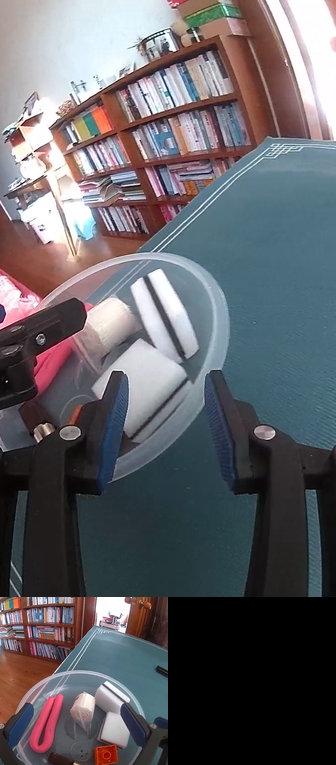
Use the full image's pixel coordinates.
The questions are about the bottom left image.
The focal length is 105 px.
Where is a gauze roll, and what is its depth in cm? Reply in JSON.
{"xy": [83, 710], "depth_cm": 15.1}
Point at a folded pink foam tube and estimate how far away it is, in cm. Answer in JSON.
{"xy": [46, 724], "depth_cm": 16.4}
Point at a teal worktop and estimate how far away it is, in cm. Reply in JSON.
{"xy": [129, 659], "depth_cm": 33.6}
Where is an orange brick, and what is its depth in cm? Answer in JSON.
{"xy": [106, 755], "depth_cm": 11.7}
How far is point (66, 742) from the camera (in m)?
0.146
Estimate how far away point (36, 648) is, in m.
1.504
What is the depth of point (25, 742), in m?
0.129
